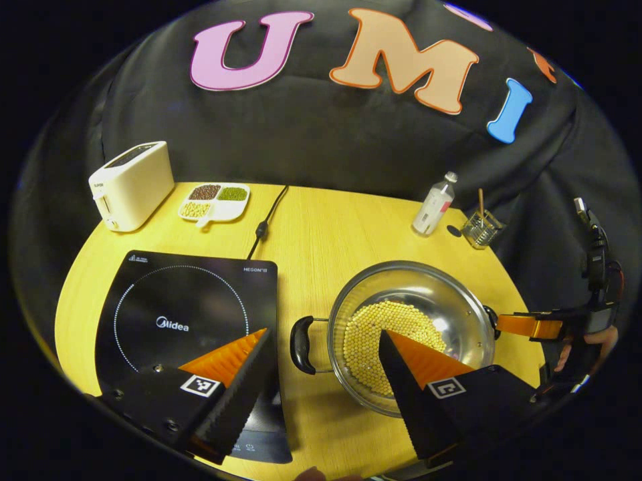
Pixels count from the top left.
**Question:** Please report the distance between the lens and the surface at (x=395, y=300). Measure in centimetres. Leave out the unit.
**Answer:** 30.2

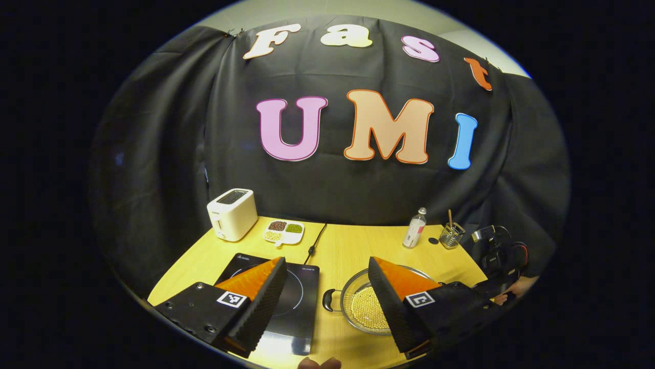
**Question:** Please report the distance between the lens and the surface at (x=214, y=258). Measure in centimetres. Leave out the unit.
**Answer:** 41.2

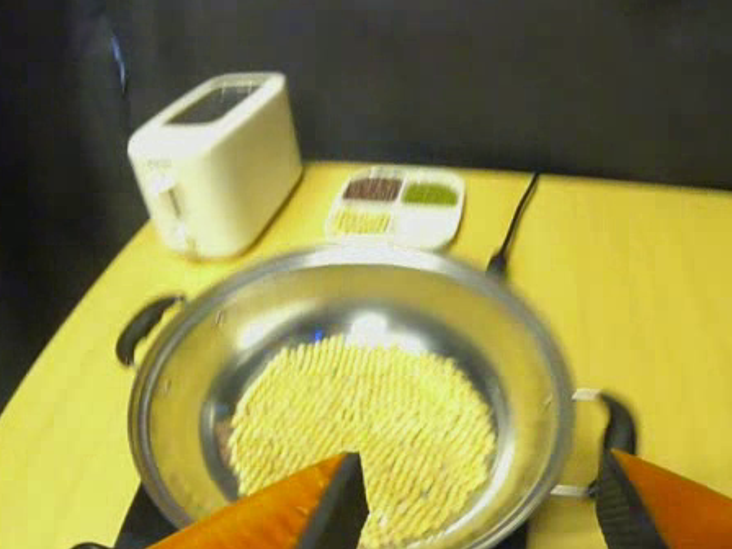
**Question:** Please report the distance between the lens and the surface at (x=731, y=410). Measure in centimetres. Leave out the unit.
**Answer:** 34.3

